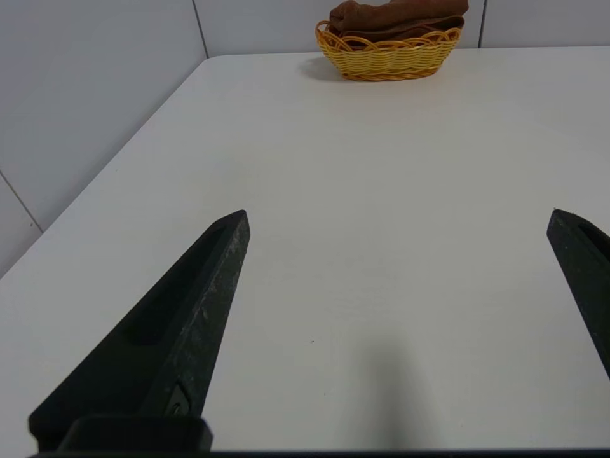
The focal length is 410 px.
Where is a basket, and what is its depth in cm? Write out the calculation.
Pixel: (382, 61)
Endpoints: (321, 49), (447, 56)
Size in pixels = √((447 - 321)² + (56 - 49)²) = 126 px
Physical size ≈ 14.9 cm
Depth = focal length · physical size / size in pixels = 410 · 14.9 / 126 = 48.5 cm
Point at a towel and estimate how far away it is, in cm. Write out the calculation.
Pixel: (403, 20)
Endpoints: (329, 20), (463, 20)
Size in pixels = 463 - 329 = 134 px
Physical size ≈ 15.6 cm
Depth = focal length · physical size / size in pixels = 410 · 15.6 / 134 = 47.7 cm
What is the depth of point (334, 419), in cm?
19.1
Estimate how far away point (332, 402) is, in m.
0.197
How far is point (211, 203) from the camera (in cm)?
32.5
